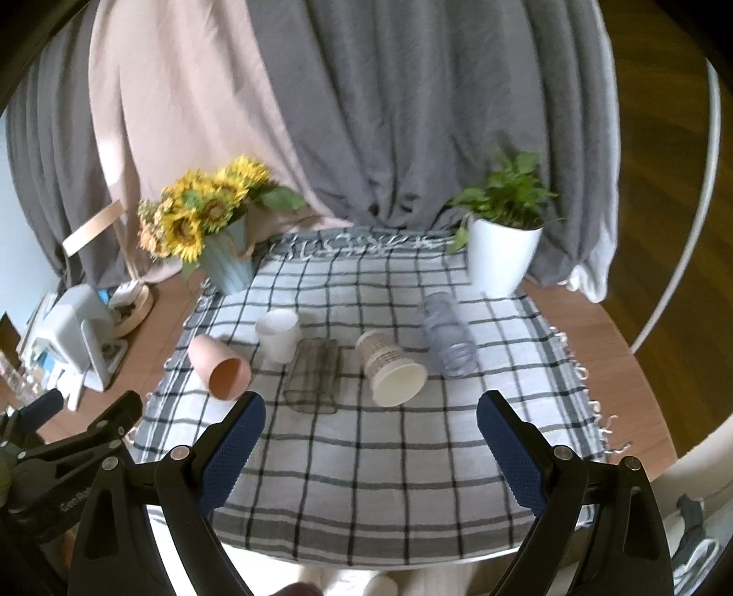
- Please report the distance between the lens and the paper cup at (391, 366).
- The distance from the camera to the paper cup at (391, 366) is 12.9 inches.
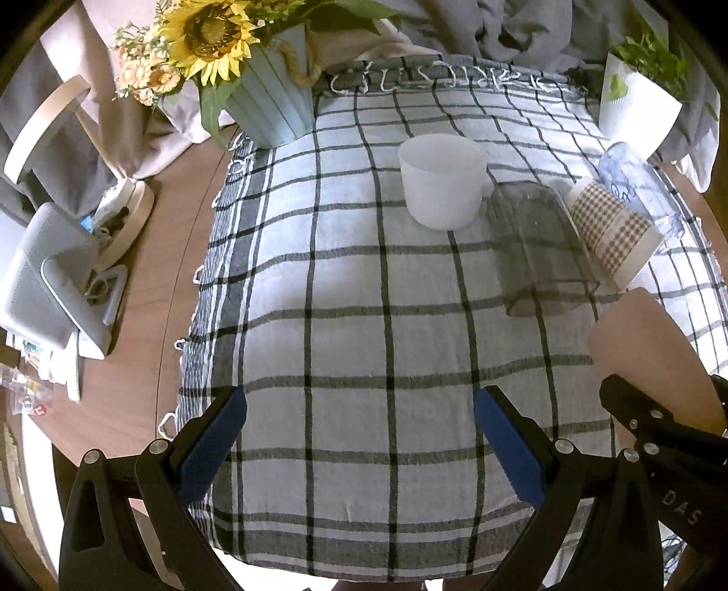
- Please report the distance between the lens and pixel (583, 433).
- The distance from the camera to pixel (583, 433) is 5.6 inches.
